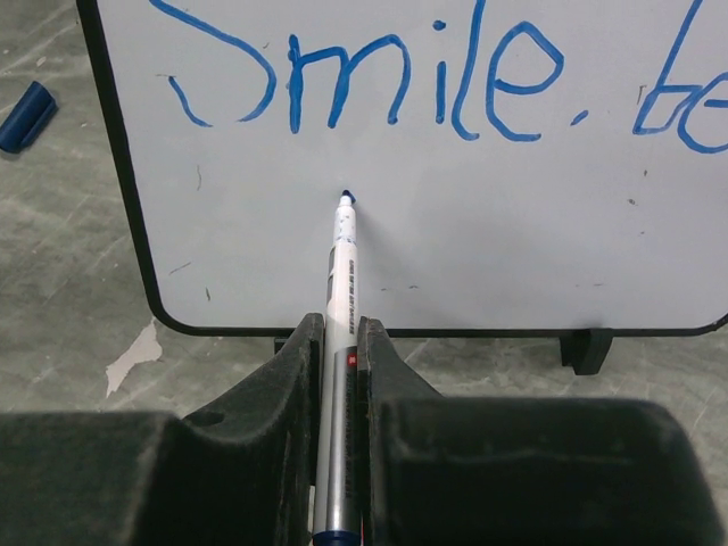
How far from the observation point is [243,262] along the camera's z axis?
21.7 cm

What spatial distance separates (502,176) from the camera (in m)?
0.20

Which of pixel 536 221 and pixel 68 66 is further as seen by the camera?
pixel 68 66

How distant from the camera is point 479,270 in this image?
230mm

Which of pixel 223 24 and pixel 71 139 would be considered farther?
pixel 71 139

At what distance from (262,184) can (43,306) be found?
14.6 cm

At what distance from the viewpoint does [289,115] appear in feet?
0.58

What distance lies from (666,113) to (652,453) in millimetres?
195

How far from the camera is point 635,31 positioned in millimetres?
167

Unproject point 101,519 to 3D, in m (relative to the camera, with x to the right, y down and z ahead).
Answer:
(-0.018, 0.017, 0.033)

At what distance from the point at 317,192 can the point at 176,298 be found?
85 millimetres

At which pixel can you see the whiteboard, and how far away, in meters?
[513,240], 0.221 meters

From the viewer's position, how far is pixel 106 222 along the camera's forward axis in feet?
0.88

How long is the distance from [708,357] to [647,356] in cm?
4.1

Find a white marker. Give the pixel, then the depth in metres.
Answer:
(341, 266), 0.161 metres

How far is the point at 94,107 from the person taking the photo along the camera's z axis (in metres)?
0.29

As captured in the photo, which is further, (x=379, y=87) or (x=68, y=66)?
(x=68, y=66)

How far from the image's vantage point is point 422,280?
231 millimetres

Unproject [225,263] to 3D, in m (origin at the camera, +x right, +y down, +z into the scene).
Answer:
(-0.061, -0.004, 0.216)
